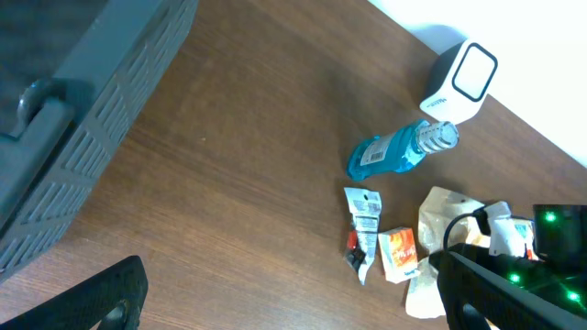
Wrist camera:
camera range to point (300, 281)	41.8 cm.
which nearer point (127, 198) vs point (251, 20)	Point (127, 198).
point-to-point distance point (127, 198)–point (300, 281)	25.0 cm.
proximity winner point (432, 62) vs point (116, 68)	Point (116, 68).
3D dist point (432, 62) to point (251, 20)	36.0 cm.
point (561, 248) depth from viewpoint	32.6 cm.
